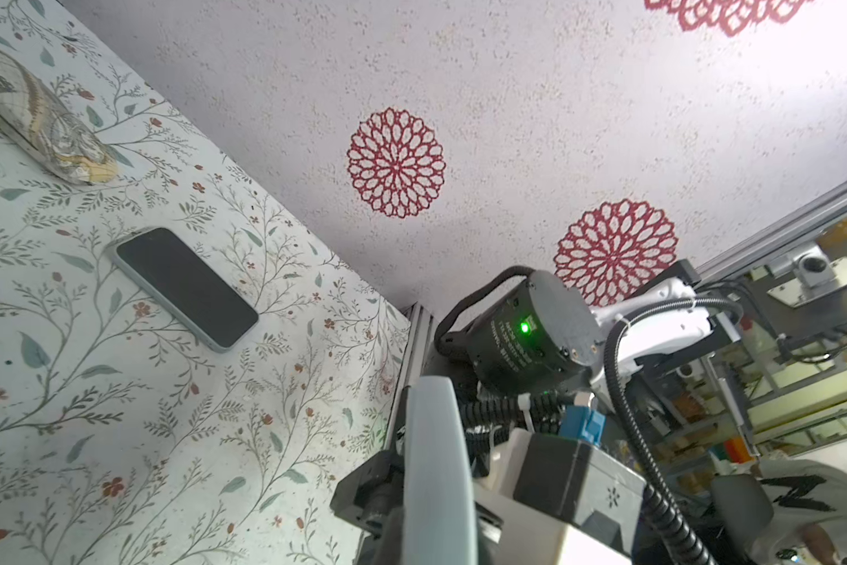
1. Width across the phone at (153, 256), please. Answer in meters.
Around 0.072 m, I'd say.
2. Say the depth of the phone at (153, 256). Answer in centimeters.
Roughly 41.2 cm from the viewpoint.
